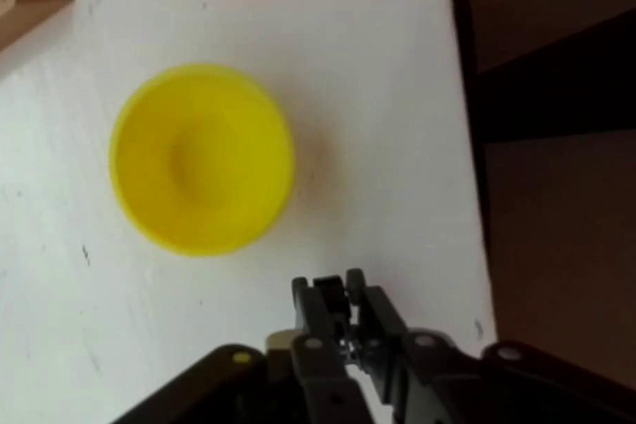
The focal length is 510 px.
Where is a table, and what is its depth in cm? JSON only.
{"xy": [12, 278], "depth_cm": 20.3}
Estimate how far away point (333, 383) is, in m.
0.104
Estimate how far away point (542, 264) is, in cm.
97.7
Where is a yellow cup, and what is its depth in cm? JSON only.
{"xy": [203, 159], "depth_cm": 18.7}
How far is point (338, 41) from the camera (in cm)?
18.3
